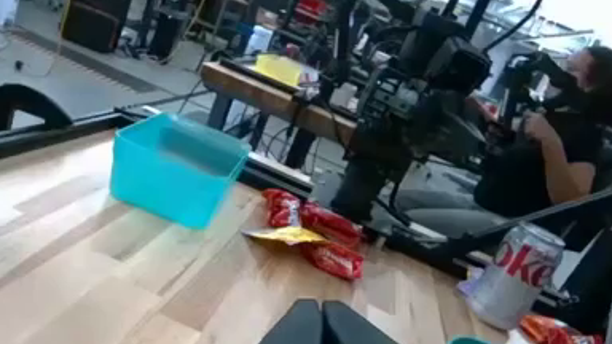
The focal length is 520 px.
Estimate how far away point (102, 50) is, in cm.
538.8
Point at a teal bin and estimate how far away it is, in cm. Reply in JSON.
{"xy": [172, 183], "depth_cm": 53.8}
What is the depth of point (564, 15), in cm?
425.6
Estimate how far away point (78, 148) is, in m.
0.633
